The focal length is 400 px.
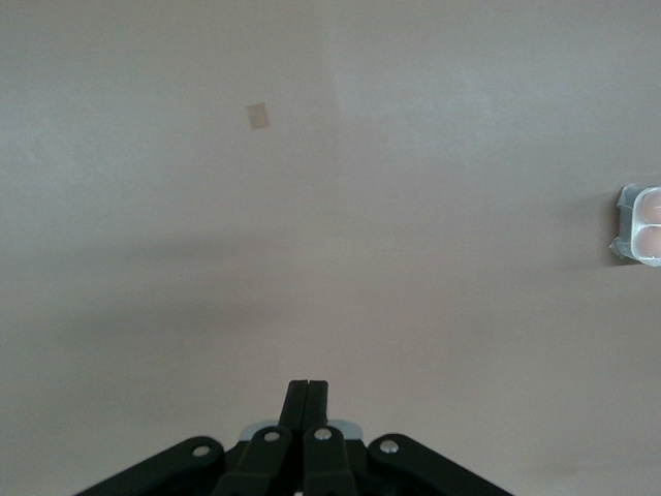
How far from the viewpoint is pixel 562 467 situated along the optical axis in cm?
62.9

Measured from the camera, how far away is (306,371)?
0.578 metres

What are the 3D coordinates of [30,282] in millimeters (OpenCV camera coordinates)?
(-410, 41, 536)

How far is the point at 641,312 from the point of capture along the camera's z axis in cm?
58.0

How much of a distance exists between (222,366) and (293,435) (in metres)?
0.484

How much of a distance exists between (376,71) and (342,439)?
0.476 metres

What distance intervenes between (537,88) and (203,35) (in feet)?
1.388

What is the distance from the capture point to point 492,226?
545mm

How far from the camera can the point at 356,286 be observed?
0.555 meters

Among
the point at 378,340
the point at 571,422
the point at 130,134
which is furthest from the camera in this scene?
the point at 571,422

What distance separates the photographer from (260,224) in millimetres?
532

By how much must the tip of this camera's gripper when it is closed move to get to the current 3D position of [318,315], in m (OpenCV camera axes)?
(-0.011, 0.026, 0.397)

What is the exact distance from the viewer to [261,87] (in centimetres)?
49.6

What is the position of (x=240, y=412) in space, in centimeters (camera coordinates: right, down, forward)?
(-13.8, 23.6, 58.8)

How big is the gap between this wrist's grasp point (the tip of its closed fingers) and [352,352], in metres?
0.421

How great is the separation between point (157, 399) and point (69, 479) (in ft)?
0.637

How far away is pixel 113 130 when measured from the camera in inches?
19.68

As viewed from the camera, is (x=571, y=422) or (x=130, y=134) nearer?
(x=130, y=134)

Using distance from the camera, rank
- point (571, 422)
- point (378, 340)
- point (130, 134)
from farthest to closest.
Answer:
point (571, 422), point (378, 340), point (130, 134)

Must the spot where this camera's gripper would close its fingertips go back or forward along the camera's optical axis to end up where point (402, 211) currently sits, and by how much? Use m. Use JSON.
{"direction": "forward", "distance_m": 0.371}

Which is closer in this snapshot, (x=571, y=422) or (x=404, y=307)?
(x=404, y=307)

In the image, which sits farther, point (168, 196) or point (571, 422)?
point (571, 422)

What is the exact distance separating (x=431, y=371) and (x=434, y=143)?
32.4 centimetres

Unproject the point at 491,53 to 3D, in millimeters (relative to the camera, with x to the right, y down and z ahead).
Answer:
(197, -250, 498)

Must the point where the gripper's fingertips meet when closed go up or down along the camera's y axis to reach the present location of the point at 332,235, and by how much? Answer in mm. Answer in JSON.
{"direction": "up", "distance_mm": 86}

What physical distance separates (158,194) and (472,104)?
1.383 feet

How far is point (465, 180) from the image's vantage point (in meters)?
0.530
